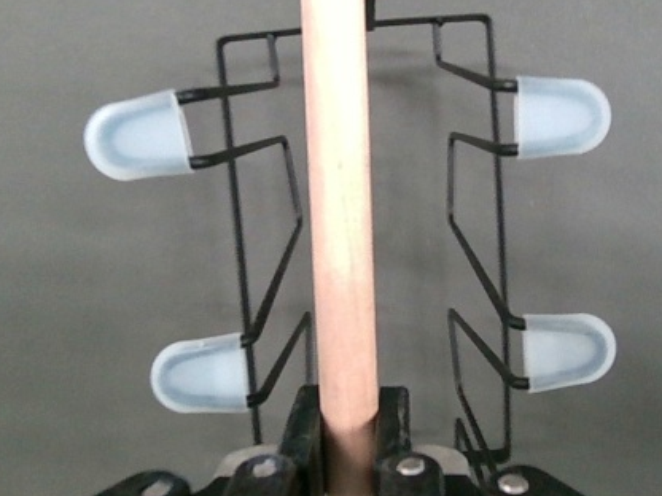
is the point at 237,112 more distant from the lens than the rod at 338,162
Yes.

Which is closer to the camera if you compare the point at 341,93 and the point at 48,450?
point at 341,93

What's the range from the camera to the point at 342,465? (Unit: centimetres) Leave out the unit.
14.3

Depth reading at the point at 546,309? (Unit: centimetres) Leave out the unit.
37.5

